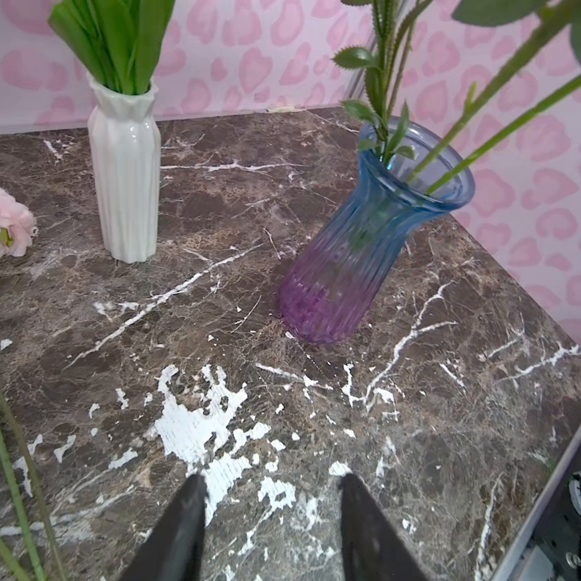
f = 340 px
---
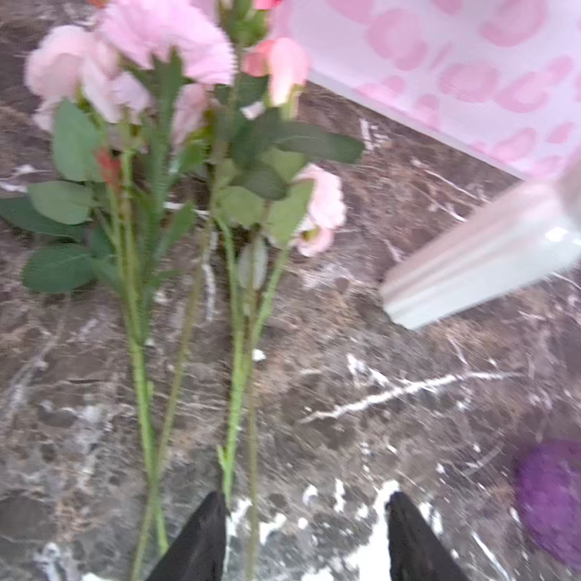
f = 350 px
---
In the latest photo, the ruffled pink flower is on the left.
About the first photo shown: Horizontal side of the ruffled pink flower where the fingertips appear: right
